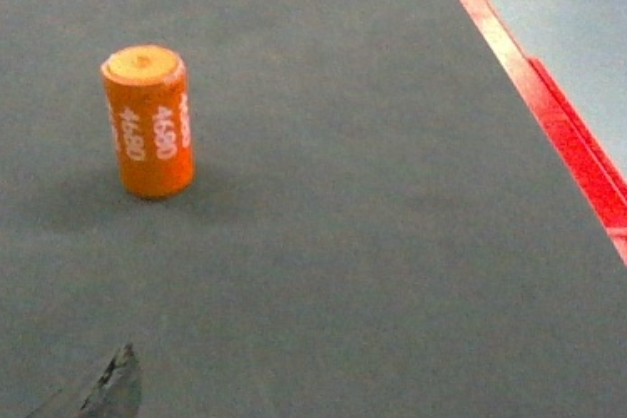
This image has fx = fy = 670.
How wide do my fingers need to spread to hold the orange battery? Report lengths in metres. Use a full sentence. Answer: The orange battery has a width of 0.042 meters.
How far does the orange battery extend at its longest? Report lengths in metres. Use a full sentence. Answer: At its longest, the orange battery measures roughly 0.086 meters.
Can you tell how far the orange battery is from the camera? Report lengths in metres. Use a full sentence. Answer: The orange battery has a depth from the camera of 0.349 meters.
